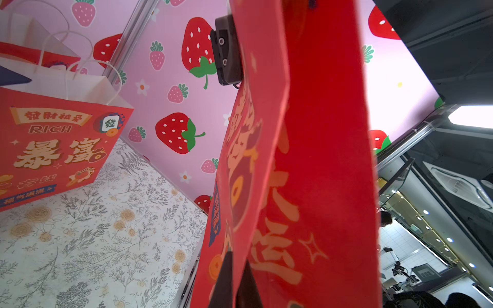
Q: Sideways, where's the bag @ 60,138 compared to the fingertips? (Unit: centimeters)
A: 35.1 centimeters to the left
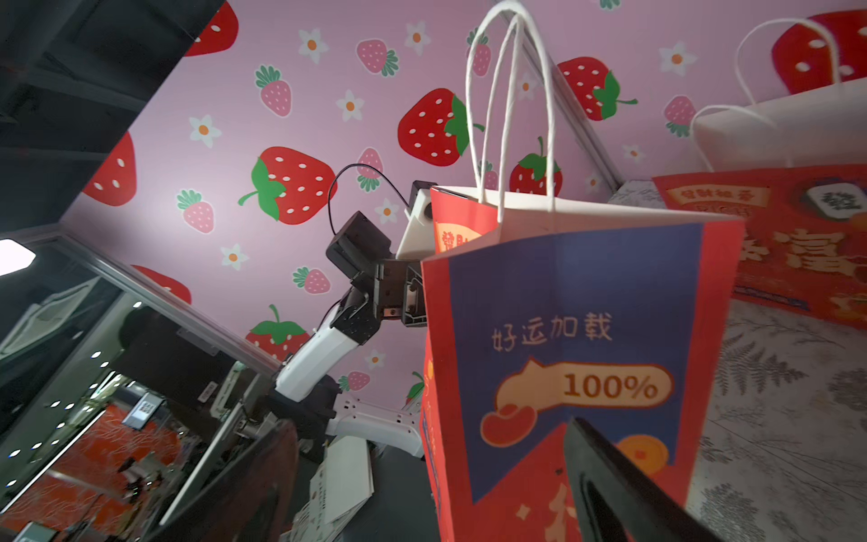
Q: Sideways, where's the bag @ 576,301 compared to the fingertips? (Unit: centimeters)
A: 5.6 centimeters to the right
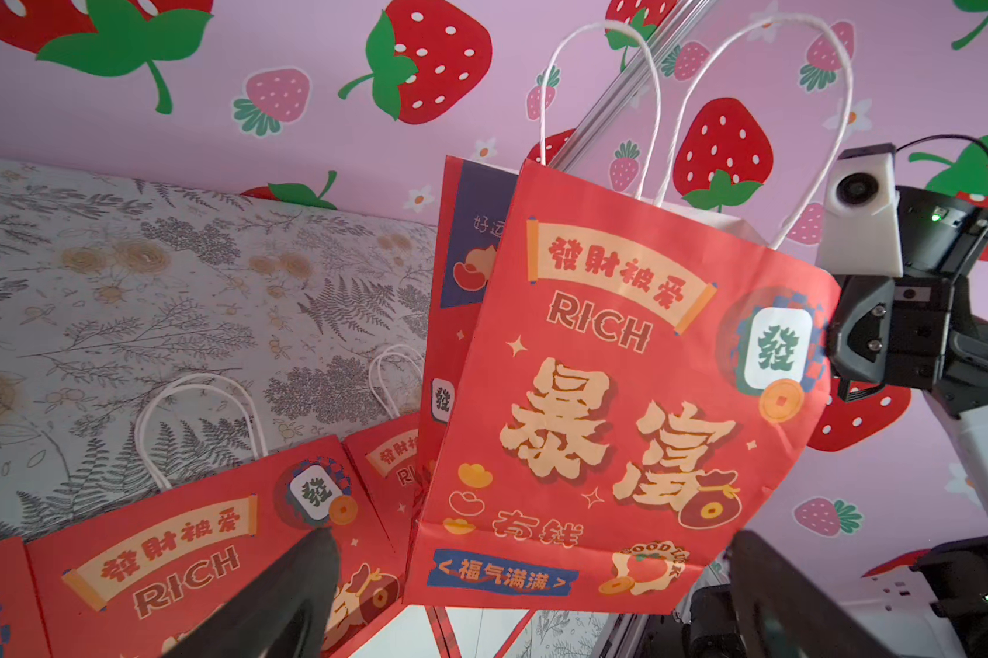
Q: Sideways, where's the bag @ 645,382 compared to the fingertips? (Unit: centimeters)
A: 4.7 centimeters to the right
